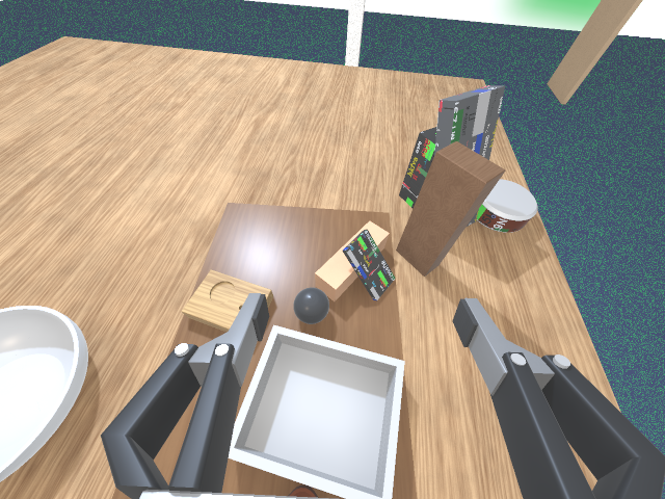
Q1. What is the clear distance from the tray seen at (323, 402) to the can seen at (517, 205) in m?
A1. 0.256

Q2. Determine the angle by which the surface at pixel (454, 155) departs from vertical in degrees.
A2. 89

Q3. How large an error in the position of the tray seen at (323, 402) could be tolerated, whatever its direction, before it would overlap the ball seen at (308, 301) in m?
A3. 0.016

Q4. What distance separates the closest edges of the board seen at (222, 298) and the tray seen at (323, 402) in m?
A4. 0.026

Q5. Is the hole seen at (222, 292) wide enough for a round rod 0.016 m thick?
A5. Yes.

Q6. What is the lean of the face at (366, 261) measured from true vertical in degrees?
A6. 45

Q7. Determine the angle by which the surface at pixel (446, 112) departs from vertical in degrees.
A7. 0

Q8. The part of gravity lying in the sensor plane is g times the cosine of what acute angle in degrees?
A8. 55

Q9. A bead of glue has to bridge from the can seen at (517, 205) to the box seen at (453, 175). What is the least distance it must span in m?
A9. 0.109

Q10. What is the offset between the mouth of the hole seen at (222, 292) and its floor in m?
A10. 0.003

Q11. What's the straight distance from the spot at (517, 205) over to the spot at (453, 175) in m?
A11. 0.211

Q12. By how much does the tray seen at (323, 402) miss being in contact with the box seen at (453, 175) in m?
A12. 0.124

